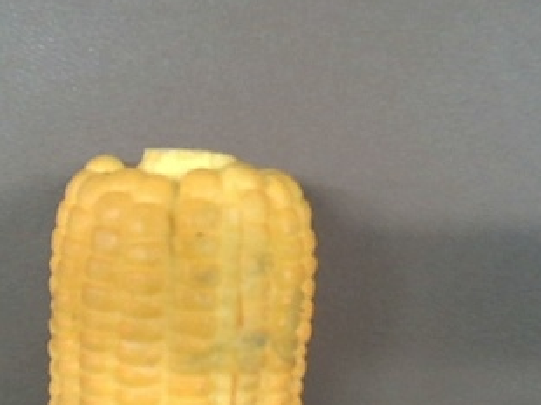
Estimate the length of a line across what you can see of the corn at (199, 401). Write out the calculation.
True size ≈ 4.8 cm
Edge pixels: (50, 398), (301, 404)
Size in the image = sqrt((301 - 50)^2 + (404 - 398)^2) = 251 px
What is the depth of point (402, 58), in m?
0.150
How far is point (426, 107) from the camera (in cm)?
15.1
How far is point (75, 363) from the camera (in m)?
0.121
